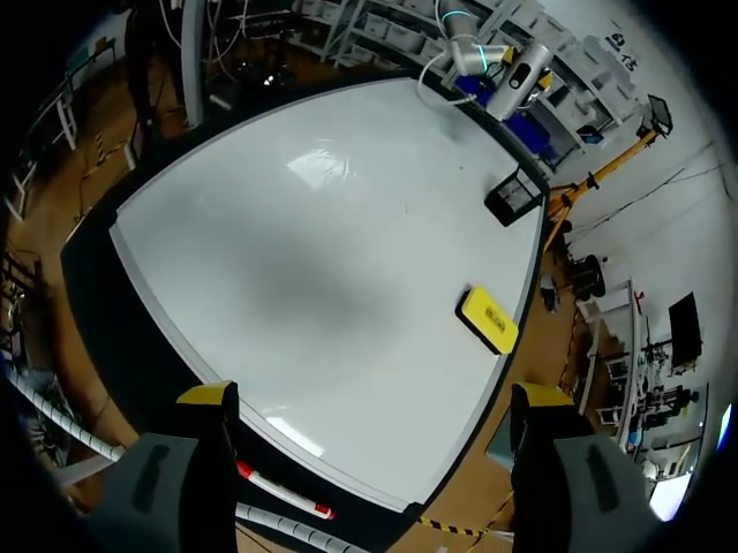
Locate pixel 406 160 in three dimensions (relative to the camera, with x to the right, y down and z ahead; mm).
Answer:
(57, -220, 399)

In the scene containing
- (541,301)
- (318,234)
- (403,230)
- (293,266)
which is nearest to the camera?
(293,266)

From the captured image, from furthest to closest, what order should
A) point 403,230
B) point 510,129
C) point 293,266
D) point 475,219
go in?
point 510,129
point 475,219
point 403,230
point 293,266

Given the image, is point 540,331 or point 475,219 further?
point 540,331

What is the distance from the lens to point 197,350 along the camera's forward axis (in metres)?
0.198

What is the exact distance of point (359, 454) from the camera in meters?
0.220

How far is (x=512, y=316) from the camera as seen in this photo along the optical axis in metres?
0.370

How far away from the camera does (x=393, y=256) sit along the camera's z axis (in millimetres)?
319

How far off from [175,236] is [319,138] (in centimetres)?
27.1

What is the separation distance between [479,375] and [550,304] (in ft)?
6.275

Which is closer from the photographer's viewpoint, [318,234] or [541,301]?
[318,234]

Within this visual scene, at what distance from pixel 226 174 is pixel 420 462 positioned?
18.11 inches

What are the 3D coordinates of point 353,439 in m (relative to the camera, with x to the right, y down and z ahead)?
(-0.024, 0.172, 0.225)

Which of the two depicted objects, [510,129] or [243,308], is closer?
[243,308]

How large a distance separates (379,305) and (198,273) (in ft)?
0.717

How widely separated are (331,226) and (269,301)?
0.123 m

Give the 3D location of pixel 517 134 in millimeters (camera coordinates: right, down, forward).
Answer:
(1073, -1117, 1353)

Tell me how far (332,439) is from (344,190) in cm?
31.8

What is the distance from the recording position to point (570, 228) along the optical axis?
163.0 centimetres

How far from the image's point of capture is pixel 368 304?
11.20 inches

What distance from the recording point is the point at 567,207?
137.9cm

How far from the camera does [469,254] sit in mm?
375

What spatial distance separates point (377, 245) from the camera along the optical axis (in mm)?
316
